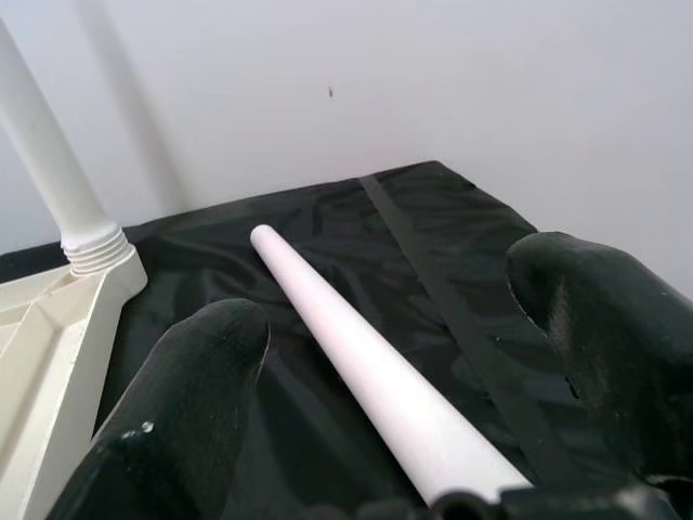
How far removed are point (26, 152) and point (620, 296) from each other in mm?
389

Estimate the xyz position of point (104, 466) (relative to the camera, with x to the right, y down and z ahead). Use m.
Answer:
(-0.032, 0.028, 0.057)

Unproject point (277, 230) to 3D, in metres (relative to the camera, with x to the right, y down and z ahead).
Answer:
(-0.069, -0.025, 0.436)

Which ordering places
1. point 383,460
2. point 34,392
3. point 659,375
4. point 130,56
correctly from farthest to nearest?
point 130,56 > point 34,392 > point 383,460 > point 659,375

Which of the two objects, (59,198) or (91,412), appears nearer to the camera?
(91,412)

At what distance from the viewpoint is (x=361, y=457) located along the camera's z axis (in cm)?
19.6

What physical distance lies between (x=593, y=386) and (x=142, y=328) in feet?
1.01

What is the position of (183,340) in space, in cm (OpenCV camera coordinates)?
(-2.9, 1.5, 7.7)

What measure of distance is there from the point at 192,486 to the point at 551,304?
0.231 ft

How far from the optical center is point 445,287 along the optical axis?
1.049 feet

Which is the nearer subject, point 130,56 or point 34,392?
point 34,392

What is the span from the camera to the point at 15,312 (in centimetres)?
32.9

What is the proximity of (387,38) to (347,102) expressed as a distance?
0.07 metres

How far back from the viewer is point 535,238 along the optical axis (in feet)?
0.32

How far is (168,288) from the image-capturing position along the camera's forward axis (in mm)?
357

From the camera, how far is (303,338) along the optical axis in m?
0.28

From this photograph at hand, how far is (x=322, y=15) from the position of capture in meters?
0.42

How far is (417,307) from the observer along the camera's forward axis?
0.974 feet

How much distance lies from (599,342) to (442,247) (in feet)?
1.02

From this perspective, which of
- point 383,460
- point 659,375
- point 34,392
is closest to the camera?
point 659,375

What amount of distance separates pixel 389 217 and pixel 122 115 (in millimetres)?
287

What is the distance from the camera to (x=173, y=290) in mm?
353

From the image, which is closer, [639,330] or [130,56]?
[639,330]
